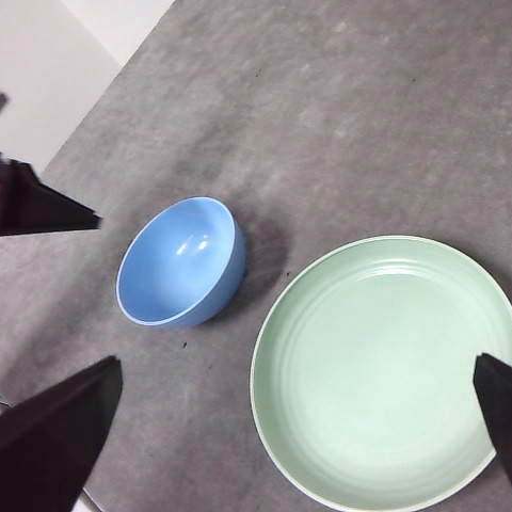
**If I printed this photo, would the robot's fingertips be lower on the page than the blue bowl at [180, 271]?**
yes

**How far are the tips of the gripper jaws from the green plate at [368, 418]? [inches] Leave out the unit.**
9.6

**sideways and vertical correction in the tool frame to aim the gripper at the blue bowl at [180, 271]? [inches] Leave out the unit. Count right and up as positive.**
(-4.8, -5.0)

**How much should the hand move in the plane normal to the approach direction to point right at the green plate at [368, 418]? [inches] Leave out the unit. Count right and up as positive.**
(2.0, -6.4)

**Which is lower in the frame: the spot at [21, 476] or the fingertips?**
the spot at [21, 476]

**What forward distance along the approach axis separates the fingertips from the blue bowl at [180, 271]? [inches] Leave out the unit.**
14.1

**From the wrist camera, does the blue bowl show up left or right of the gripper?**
left

